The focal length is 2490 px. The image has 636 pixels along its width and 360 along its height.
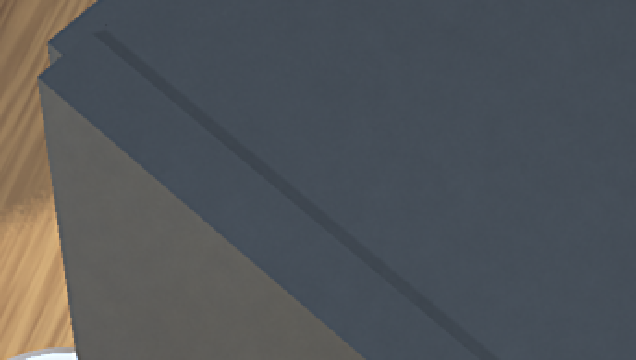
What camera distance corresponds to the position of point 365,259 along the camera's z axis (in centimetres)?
33.8

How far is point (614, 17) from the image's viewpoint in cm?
35.9

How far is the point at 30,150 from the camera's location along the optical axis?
2.702ft

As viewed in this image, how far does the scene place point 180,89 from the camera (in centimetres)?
35.1

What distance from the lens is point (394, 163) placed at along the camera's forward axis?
346mm

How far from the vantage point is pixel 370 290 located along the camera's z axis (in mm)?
335

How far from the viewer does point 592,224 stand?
34.2 cm

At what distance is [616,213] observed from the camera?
343 millimetres

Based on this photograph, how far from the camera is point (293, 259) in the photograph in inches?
13.28
